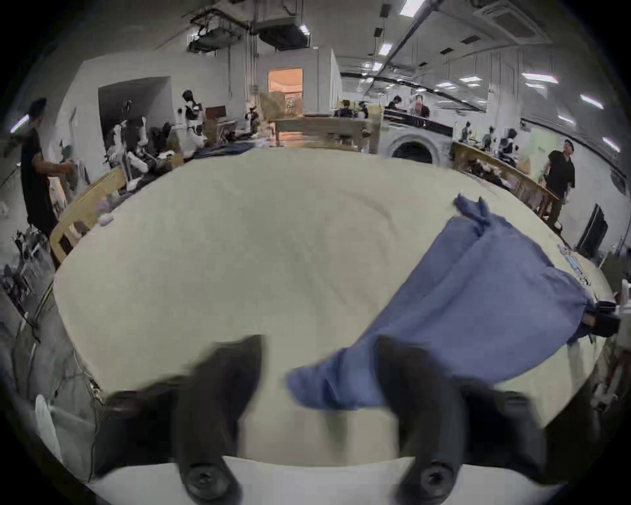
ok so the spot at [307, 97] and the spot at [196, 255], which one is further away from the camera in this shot The spot at [307, 97].
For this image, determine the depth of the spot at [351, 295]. 20.6 centimetres.
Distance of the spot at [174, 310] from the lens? 17.3 centimetres.
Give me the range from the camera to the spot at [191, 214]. 33.1 centimetres.
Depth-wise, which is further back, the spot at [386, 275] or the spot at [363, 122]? The spot at [363, 122].
